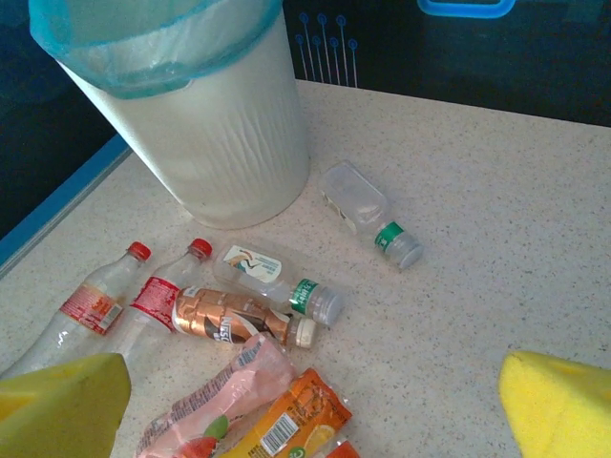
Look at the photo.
**Question:** Determine the axial distance between the fingertips and the brown bottle.
**Answer:** 26.3 cm

**Question:** Would lining up on the brown bottle mean heading right? (Y/N)
**Answer:** N

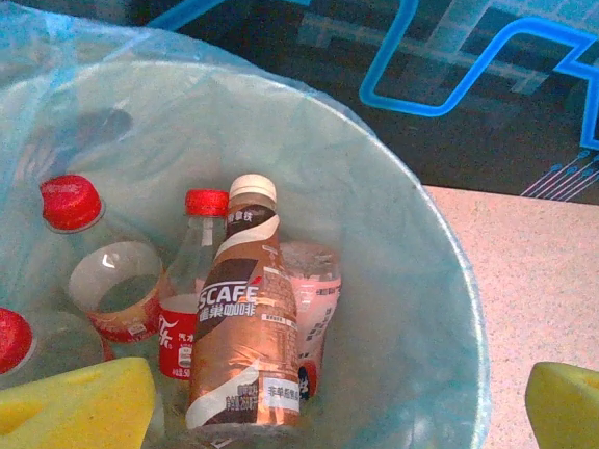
**Question:** Determine the axial distance between the fingertips and the red cap at <73, 203>.
**Answer:** 13.6 cm

**Question:** Would lining up on the bottle cap at <202, 202> mean heading right? (Y/N)
**Answer:** N

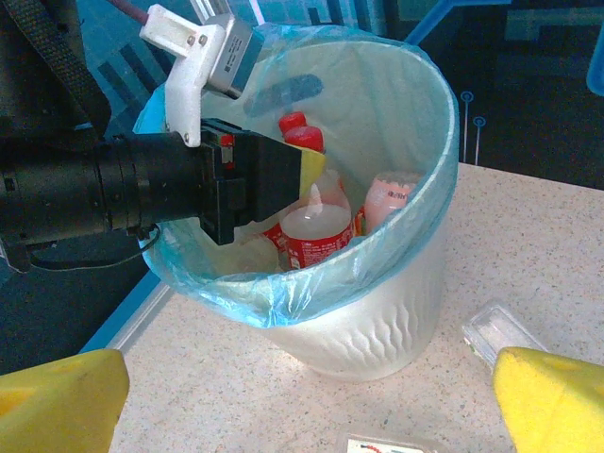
**Question:** Determine the axial distance between the fingertips and the bottle at <391, 189>.
**Answer:** 24.6 cm

**Question:** Would lining up on the bottle at <391, 189> mean heading right? (Y/N)
**Answer:** Y

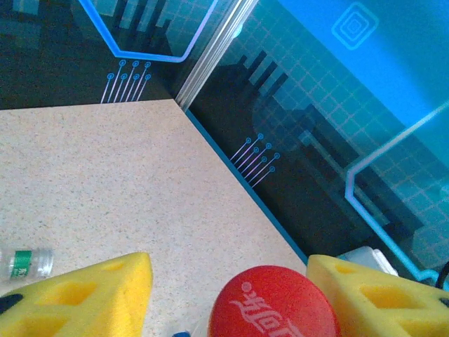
**Question:** Would lining up on the red cap mean heading right? (Y/N)
**Answer:** Y

